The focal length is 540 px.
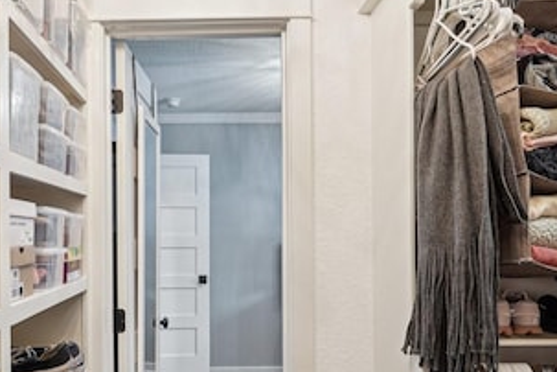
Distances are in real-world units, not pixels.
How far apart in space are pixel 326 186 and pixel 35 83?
106 cm

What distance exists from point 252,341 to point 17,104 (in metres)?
4.42

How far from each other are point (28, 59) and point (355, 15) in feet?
3.78

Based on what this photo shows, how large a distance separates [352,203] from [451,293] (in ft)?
2.06

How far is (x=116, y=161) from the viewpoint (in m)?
1.98

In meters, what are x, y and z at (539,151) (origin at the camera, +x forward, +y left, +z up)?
(1.64, -0.71, 0.09)

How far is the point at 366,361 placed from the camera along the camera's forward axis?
1934mm

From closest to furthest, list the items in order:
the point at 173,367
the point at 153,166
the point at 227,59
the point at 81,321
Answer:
the point at 81,321 < the point at 153,166 < the point at 227,59 < the point at 173,367

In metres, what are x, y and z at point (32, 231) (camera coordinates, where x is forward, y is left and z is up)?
(1.21, 0.59, -0.11)

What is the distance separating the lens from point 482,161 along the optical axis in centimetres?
141

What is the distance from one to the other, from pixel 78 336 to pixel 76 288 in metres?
0.23

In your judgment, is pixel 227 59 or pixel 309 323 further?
pixel 227 59

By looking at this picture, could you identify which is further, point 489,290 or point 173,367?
point 173,367

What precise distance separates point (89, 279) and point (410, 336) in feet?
3.49

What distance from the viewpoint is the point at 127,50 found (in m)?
2.06

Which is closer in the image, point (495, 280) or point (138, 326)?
point (495, 280)

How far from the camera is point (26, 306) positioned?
1135 mm

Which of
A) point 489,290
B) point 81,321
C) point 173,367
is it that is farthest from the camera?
point 173,367

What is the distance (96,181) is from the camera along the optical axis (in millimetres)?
1848

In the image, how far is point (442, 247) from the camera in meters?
1.44

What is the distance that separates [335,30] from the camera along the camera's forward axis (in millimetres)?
2010

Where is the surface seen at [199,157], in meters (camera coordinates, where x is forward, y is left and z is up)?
(4.95, 0.75, 0.26)

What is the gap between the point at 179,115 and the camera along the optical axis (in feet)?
16.9
